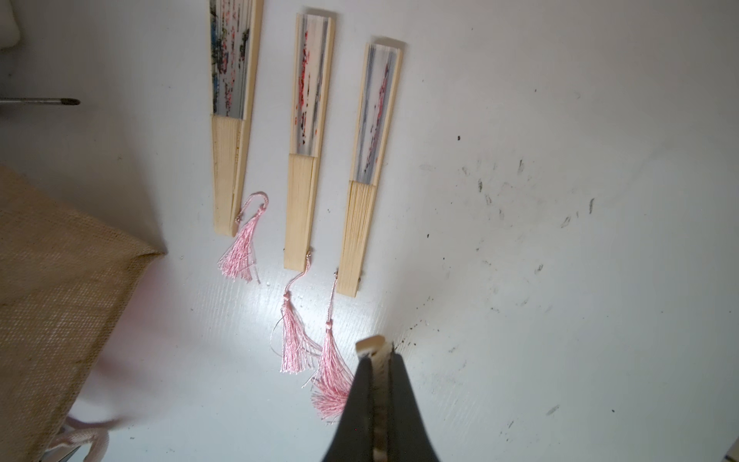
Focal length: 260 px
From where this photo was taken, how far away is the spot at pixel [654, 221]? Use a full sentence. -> The camera is separated from the spot at pixel [654, 221] by 23.1 cm.
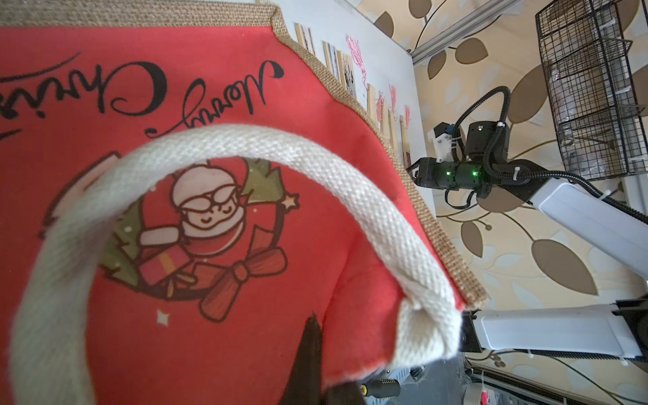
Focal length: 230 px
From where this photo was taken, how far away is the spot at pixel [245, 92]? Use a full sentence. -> The camera is separated from the spot at pixel [245, 92] by 15.3 cm.
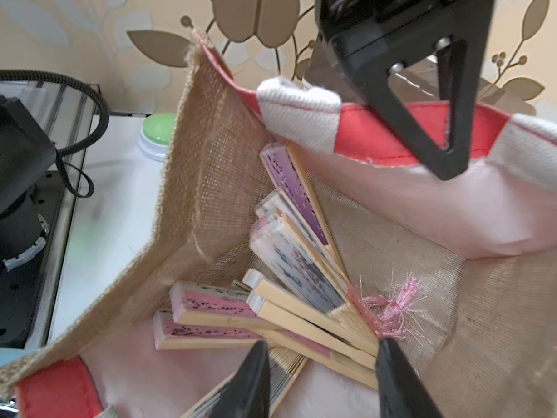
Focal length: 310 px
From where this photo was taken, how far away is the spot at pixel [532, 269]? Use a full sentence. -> The camera is separated from the spot at pixel [532, 269] by 18.2 cm.
